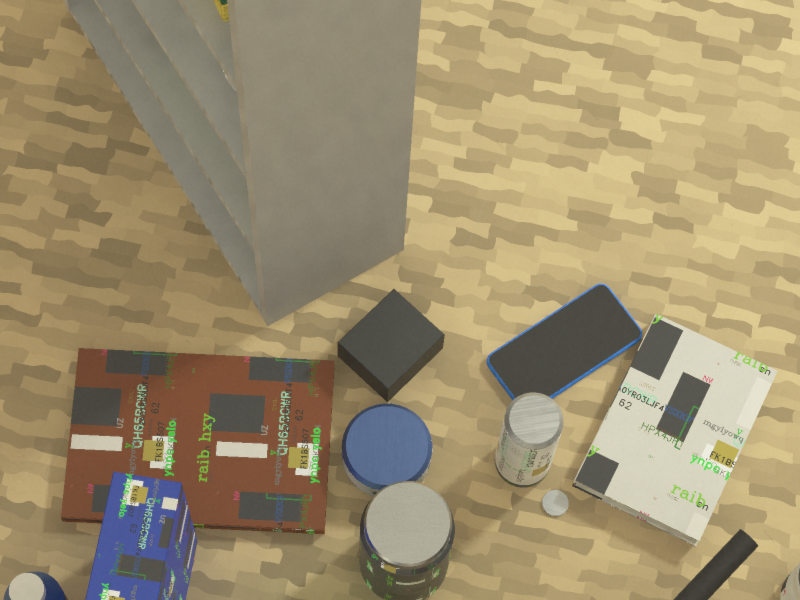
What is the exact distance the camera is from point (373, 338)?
1.946m

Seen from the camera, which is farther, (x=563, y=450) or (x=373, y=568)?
(x=563, y=450)

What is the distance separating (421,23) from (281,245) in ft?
1.287

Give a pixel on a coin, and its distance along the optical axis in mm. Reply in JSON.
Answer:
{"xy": [555, 503], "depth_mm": 1933}

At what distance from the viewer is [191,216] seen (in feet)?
6.662

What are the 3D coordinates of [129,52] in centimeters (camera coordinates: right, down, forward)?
(-25.1, -23.0, 190.1)

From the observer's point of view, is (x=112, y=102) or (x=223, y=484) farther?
(x=112, y=102)

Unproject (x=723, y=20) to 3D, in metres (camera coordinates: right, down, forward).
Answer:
(0.335, -0.290, 2.124)

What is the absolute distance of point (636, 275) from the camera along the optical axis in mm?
2020

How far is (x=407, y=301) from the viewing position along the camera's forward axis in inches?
77.19

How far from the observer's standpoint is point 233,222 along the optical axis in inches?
79.39

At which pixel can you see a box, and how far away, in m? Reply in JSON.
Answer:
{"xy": [390, 345], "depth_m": 1.944}

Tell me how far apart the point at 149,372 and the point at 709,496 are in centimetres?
54.3

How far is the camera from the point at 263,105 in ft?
5.115

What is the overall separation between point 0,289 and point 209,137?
0.286m

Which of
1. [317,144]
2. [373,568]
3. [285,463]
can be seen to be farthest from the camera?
[285,463]

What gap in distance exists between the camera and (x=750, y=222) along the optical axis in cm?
204.4

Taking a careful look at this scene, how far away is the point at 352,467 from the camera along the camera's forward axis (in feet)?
6.256

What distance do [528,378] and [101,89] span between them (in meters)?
0.526
